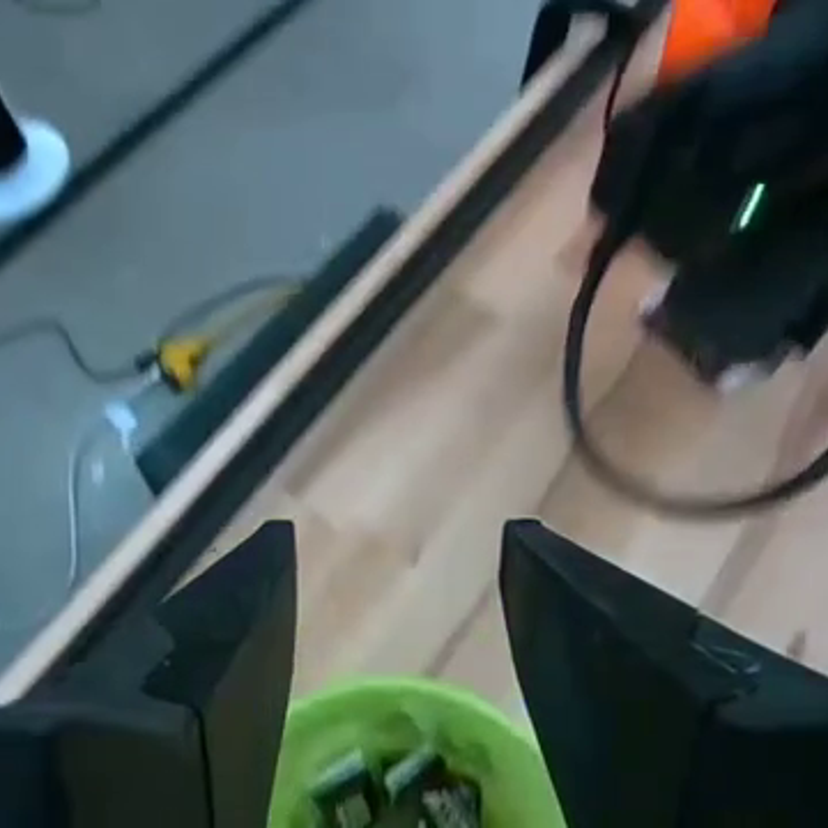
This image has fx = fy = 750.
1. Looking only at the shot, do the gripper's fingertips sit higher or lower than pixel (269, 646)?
Higher
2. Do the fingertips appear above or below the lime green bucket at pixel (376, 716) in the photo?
Above
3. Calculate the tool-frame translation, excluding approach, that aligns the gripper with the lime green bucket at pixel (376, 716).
7mm to the right / 166mm down
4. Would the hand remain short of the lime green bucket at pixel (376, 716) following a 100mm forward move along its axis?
Yes
